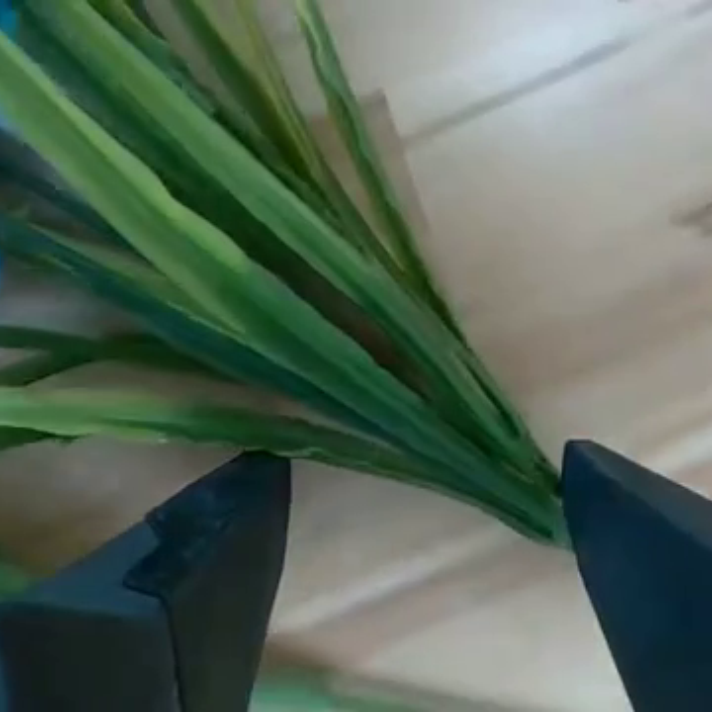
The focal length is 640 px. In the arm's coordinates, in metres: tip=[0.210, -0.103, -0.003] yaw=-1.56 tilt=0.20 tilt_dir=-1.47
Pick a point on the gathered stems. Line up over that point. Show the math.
Gathered stems: at (501, 465)
Where the gripper would land: (435, 474)
Offset right in the image: about 0.011 m
Offset up in the image: about 0.002 m
Image right, in the arm's axes = (cos(yaw), sin(yaw)) = (cos(-1.56), sin(-1.56)) = (0.011, -1.000)
Image up, in the arm's axes = (-sin(yaw), cos(yaw)) = (1.000, 0.011)
Move = offset right * image right + offset up * image up = 0.011 * (0.011, -1.000) + 0.002 * (1.000, 0.011) = (0.002, -0.011) m
Target = tip + move = (0.210, -0.103) + (0.002, -0.011) = (0.212, -0.114) m
Length of the move = sqrt(0.002^2 + (-0.011)^2) = 0.011 m
Lined up before moving (within 0.02 m)? 0.011 < 0.02, so yes
